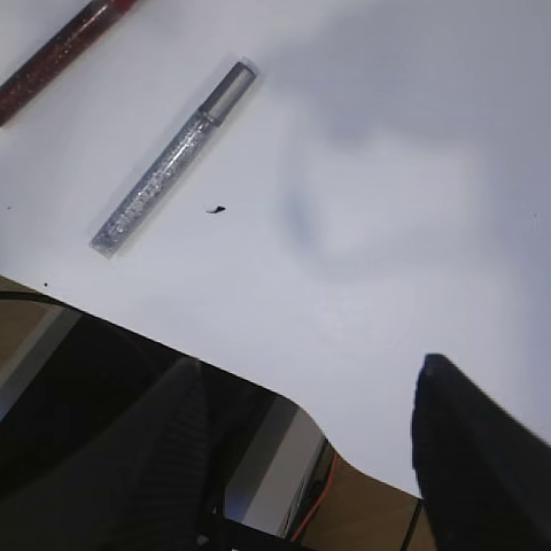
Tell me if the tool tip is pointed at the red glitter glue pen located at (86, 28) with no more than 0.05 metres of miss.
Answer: no
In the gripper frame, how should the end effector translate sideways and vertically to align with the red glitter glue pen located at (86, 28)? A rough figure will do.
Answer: Move 11 centimetres left and 6 centimetres up.
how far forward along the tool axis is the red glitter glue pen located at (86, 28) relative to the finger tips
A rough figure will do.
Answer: Around 22 centimetres to go.
